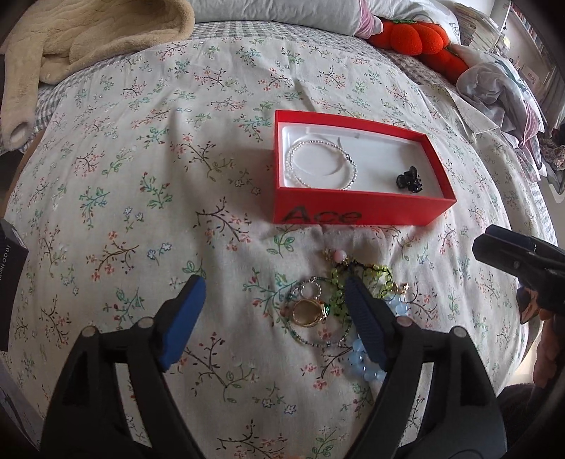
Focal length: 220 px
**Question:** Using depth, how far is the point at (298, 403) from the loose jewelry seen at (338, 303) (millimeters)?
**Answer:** It comes to 92 mm.

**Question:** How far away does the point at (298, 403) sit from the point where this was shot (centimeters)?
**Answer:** Approximately 12.5 cm.

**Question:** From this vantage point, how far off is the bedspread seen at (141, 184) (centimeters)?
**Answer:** The camera is 19.7 cm from the bedspread seen at (141, 184).

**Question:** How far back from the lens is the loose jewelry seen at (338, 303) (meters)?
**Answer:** Around 0.169 m.

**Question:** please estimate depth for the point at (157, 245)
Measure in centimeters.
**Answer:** I'd estimate 17.1 cm.

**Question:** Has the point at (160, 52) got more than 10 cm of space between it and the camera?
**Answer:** yes

